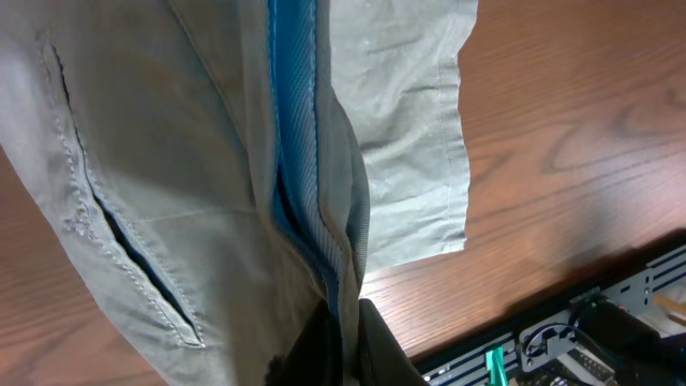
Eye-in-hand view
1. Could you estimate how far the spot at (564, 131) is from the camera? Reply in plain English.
Estimated at 0.365 m.
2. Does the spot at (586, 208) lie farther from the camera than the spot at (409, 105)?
yep
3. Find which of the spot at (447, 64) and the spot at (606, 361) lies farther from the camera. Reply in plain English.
Probably the spot at (606, 361).
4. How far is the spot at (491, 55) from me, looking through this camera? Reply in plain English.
The spot at (491, 55) sits about 0.316 m away.
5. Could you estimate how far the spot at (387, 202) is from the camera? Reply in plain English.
0.328 m or so.
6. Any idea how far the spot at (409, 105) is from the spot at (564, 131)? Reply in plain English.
That's roughly 0.185 m.
